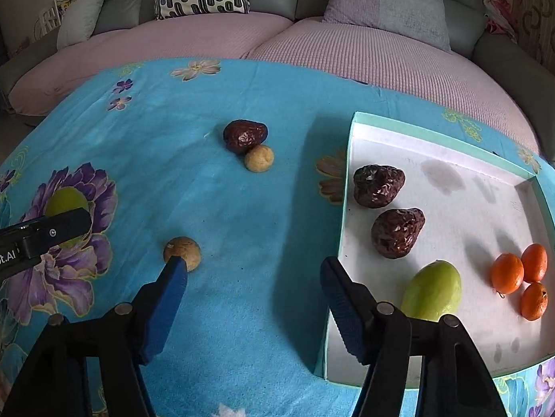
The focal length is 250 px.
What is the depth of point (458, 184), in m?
0.187
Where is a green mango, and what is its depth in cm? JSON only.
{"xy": [433, 294], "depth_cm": 10.2}
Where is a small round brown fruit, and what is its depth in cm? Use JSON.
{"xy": [184, 247], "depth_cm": 15.5}
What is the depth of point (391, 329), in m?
0.061
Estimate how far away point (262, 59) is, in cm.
42.3
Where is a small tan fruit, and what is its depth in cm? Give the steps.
Position in the image: (258, 160)
Edges: (247, 169), (271, 149)
Size in pixels = sqrt((271 - 247)^2 + (169 - 149)^2) = 31 px
Actual size ≈ 2.7 cm
Depth = focal length * actual size / size in pixels = 250 * 2.7 / 31 = 21.8 cm
